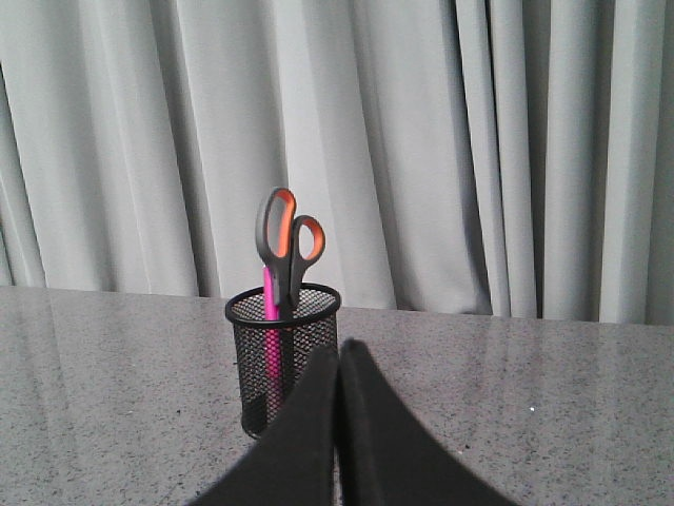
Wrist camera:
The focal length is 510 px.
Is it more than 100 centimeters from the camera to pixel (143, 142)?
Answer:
Nope
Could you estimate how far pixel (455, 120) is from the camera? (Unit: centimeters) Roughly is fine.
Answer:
It's roughly 58 centimeters from the lens.
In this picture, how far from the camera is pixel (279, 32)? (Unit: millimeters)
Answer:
Its depth is about 606 millimeters.
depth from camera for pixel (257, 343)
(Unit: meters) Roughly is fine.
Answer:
It's roughly 0.36 meters from the lens.
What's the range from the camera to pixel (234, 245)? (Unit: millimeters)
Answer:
About 688 millimeters.
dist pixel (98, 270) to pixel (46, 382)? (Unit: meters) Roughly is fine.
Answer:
Roughly 0.31 meters.
